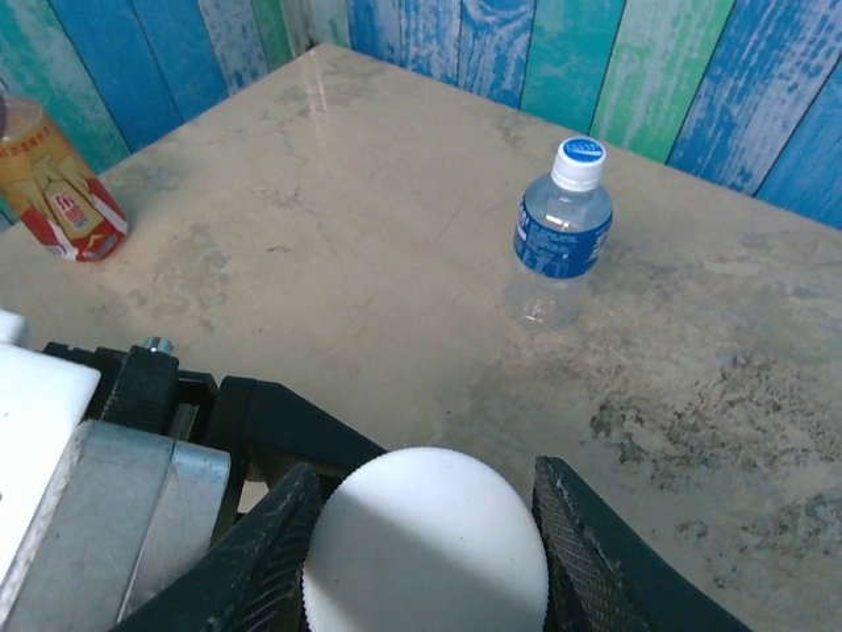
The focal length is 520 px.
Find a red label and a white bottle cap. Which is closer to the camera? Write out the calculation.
Red label: at (63, 206), depth ≈ 44.5 cm
White bottle cap: at (424, 547), depth ≈ 8.1 cm
Compare the depths: 8.1 < 44.5
Closer: white bottle cap
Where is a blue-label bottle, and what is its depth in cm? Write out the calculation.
Position in the image: (562, 235)
Edges: (518, 217), (602, 247)
Size in the image = √((602 − 518)² + (247 − 217)²) = 89 px
Physical size ≈ 6.1 cm
Distance = focal length × physical size / size in the image = 520 × 6.1 / 89 = 35.6 cm
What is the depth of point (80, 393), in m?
0.083
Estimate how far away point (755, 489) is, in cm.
34.7
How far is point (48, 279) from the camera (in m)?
0.488
